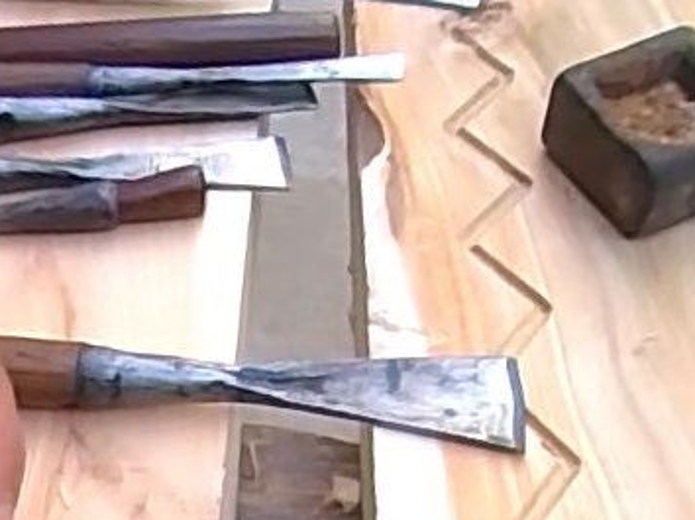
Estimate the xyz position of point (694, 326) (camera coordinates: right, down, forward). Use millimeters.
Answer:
(88, 17, 299)

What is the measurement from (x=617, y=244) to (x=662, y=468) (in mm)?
67

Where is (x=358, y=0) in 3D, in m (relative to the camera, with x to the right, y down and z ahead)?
(0.004, -0.086, 0.380)

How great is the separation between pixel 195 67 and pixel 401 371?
0.125 metres

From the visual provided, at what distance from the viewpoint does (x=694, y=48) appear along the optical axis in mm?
323

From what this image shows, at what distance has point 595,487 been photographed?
0.270 m

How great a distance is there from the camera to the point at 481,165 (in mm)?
336

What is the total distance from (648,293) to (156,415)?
0.431 ft

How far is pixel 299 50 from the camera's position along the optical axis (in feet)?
1.171

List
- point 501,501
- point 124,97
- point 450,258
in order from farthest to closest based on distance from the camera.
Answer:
1. point 124,97
2. point 450,258
3. point 501,501

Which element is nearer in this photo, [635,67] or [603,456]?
[603,456]

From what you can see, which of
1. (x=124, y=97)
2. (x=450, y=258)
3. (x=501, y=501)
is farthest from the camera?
(x=124, y=97)

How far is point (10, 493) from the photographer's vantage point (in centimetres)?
20.5

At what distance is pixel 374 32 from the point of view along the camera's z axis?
374 millimetres

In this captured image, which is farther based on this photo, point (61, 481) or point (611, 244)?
point (611, 244)

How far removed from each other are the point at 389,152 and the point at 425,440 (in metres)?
0.096

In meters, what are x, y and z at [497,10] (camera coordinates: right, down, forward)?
(0.049, -0.082, 0.379)

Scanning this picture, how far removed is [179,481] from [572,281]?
0.379 feet

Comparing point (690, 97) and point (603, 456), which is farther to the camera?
point (690, 97)

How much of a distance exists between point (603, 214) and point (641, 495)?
0.267ft

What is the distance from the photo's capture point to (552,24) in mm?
375

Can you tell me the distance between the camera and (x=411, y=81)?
358 mm

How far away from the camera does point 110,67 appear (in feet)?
1.145
